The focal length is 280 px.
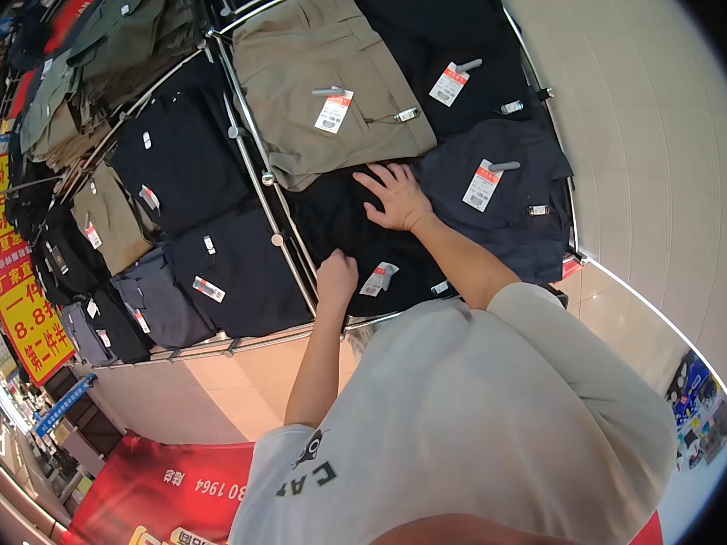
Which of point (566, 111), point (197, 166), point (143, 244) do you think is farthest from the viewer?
point (143, 244)

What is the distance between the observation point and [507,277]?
0.311m

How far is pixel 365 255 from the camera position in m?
0.547

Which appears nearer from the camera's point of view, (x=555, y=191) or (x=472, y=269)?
(x=472, y=269)

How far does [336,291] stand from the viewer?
47.0 centimetres

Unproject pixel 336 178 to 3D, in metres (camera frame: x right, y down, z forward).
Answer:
(-0.049, -0.176, 0.500)

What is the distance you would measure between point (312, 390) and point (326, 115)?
48.2 cm

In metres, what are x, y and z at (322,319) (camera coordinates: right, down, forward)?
(-0.069, 0.079, 0.459)

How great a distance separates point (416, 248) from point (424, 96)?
11.79 inches

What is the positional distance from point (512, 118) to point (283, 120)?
442mm

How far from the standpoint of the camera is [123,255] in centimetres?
59.6

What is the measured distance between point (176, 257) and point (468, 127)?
726 millimetres

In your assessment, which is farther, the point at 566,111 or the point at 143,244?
the point at 143,244

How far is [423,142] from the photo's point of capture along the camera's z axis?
45.2 cm

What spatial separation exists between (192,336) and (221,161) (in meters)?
0.564

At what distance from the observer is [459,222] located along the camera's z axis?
1.676 feet

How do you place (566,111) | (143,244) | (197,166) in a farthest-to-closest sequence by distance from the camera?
(143,244) → (197,166) → (566,111)

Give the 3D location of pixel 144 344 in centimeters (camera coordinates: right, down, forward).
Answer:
(-80.6, 27.1, 77.5)

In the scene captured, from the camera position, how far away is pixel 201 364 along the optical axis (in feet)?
5.924

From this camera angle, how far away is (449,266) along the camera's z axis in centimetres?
41.6

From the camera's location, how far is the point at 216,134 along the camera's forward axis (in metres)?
0.450

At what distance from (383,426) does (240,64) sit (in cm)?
63.0

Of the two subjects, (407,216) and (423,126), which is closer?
(423,126)
